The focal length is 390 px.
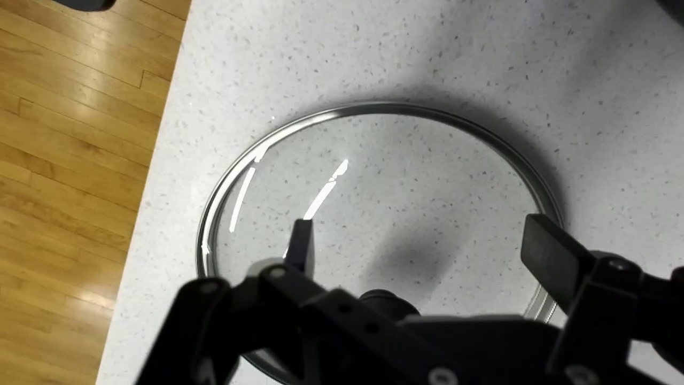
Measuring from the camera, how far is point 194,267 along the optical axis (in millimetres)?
317

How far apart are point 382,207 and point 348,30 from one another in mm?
124

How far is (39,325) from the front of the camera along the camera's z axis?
1.535 metres

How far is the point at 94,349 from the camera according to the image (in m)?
1.585

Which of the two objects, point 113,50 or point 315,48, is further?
point 113,50

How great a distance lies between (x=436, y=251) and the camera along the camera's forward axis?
0.302m

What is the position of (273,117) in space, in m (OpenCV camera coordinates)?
(-0.049, -0.048, 0.263)

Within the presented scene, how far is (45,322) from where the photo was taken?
1.526m

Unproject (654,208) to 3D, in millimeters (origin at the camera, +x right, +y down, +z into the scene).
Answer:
(221, 15, 280)

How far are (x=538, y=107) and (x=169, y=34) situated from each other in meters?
1.078

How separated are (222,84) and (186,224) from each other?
0.114 m

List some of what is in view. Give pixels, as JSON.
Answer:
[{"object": "glass lid", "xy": [385, 203]}]

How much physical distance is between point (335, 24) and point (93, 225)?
1.408 m

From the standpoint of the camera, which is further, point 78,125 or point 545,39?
point 78,125

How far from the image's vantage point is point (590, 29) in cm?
23.3

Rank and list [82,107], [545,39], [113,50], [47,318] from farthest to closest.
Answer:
[47,318] → [82,107] → [113,50] → [545,39]

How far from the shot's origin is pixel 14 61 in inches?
43.67

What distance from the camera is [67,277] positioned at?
56.33 inches
